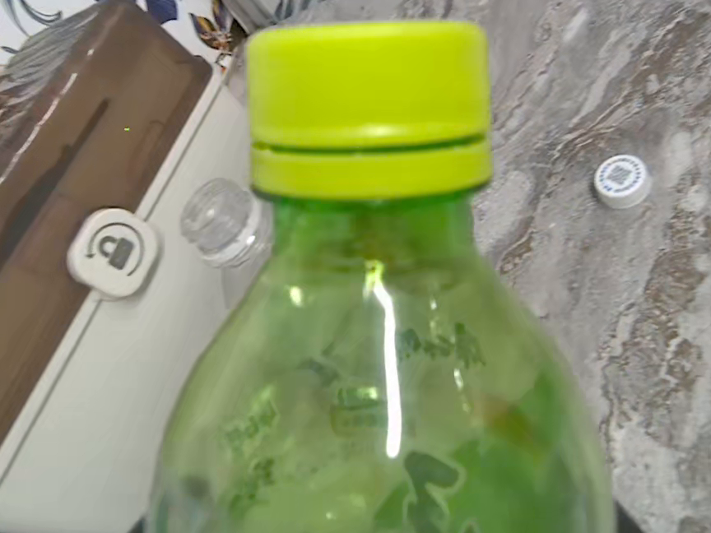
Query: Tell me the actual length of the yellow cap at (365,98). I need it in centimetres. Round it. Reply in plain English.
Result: Roughly 3 cm.
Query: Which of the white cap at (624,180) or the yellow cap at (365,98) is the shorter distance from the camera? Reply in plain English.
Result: The yellow cap is closer.
